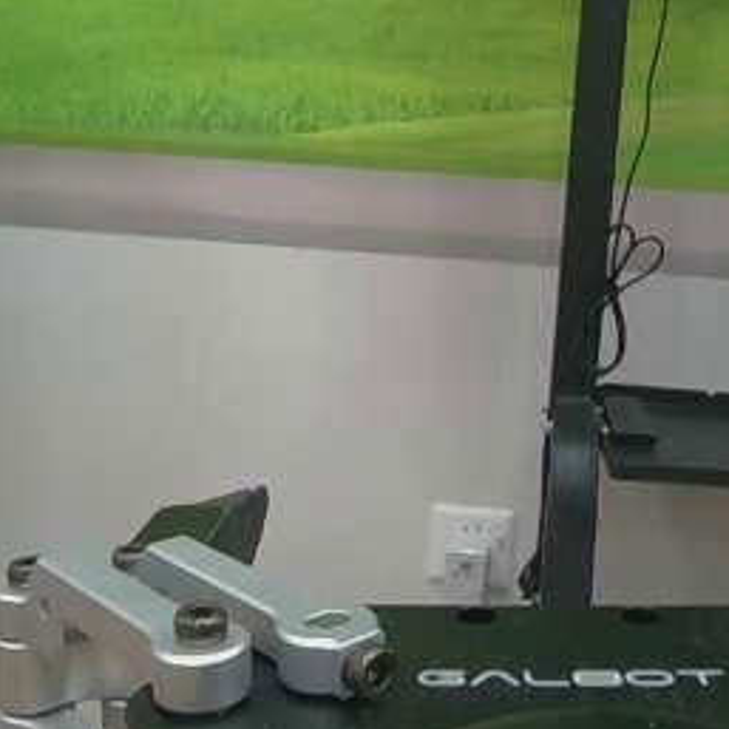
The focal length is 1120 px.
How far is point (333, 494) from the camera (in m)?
1.177
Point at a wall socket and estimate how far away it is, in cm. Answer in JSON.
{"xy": [469, 565], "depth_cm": 113.6}
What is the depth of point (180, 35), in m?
1.139
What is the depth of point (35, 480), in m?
1.202
